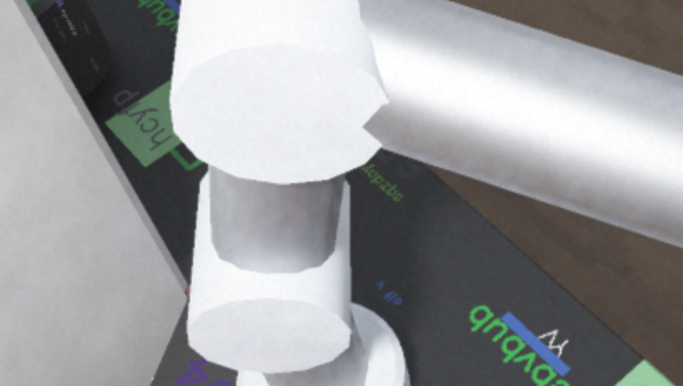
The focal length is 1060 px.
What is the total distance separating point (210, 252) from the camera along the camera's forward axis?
0.43m

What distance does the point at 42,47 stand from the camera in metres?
0.45

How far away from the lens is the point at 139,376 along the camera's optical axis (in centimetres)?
57.4

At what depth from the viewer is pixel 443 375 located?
56.1 centimetres

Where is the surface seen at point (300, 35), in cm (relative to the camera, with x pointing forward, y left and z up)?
(29.3, 1.1, 4.3)

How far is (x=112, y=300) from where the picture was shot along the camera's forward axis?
53.4cm

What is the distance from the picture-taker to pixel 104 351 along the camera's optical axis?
534mm

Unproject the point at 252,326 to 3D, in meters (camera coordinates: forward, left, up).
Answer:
(0.422, 0.035, -0.053)

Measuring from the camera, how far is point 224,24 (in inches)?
11.77

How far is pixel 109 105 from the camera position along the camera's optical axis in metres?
0.71

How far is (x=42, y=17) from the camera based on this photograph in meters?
0.65
